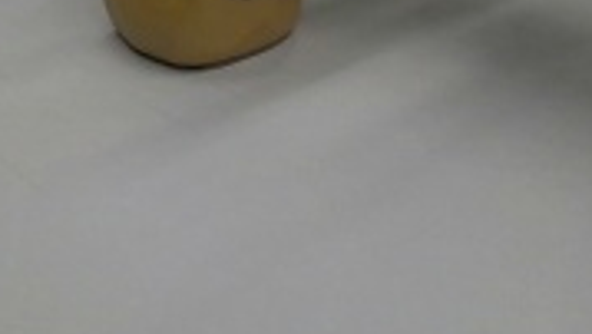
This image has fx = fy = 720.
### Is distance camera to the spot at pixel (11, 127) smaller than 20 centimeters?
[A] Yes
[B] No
B

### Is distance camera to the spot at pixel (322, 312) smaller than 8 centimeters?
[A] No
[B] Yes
A

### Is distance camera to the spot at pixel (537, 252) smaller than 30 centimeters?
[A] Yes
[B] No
A

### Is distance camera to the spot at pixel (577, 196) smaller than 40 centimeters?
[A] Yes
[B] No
A

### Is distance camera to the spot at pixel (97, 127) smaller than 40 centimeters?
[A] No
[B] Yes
B

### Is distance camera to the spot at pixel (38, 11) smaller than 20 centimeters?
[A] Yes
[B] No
B

